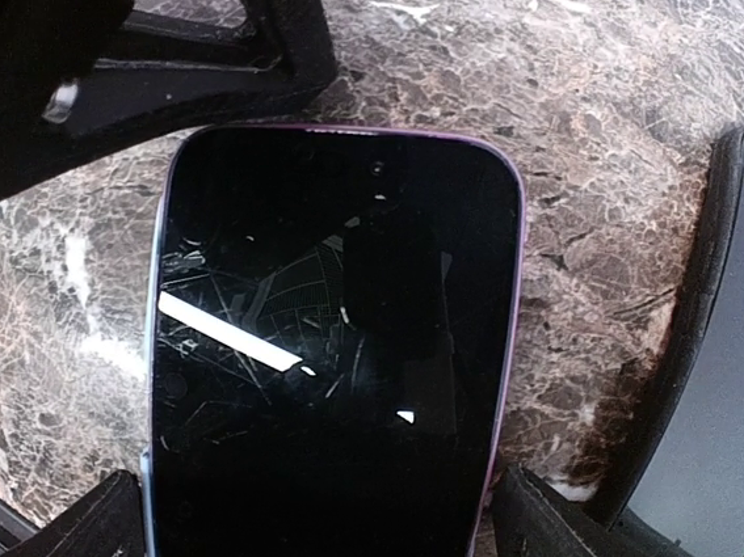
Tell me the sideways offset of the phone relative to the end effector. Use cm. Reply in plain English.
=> Probably 0.2 centimeters to the right.
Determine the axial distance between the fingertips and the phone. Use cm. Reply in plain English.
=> That'd be 1.6 centimeters.
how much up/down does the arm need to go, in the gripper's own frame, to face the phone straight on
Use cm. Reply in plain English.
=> Shift 3.5 centimeters up to line up.
